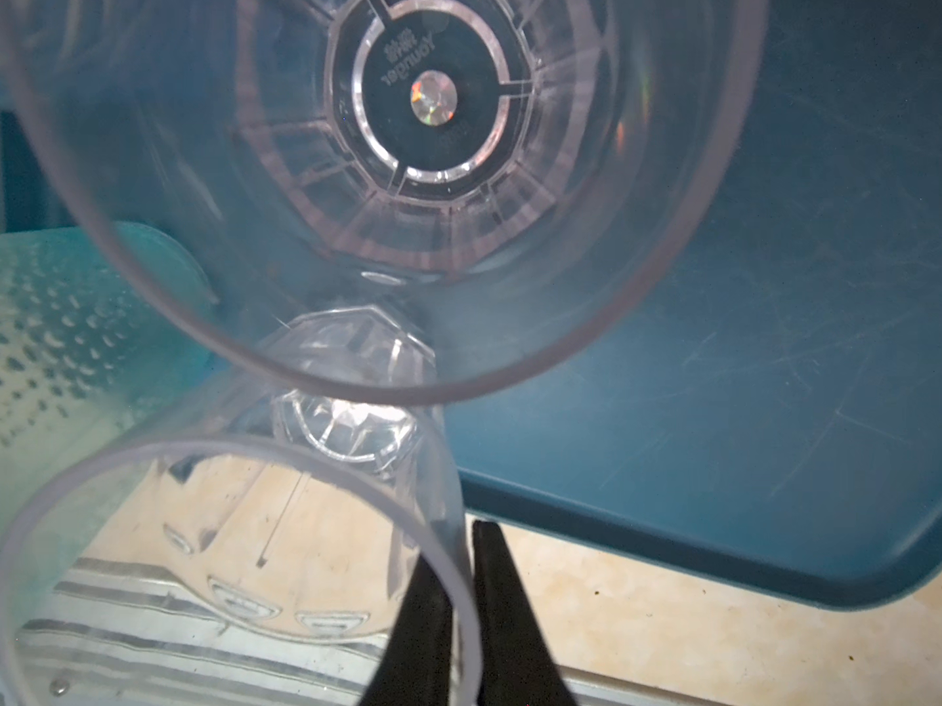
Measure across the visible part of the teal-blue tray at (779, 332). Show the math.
Real size ≈ 21.2 cm
Edges: (766, 41), (766, 593)
Apparent size = 593 - 41 = 552 px
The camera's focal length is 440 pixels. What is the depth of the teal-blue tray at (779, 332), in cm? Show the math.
Distance from the camera = focal length · real size / apparent size = 440 · 21.2 / 552 = 16.9 cm
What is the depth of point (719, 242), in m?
0.15
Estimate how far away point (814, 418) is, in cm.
17.4
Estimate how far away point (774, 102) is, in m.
0.14
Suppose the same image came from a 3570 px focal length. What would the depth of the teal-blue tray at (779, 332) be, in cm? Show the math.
Distance from the camera = focal length · real size / apparent size = 3570 · 21.2 / 552 = 137.1 cm
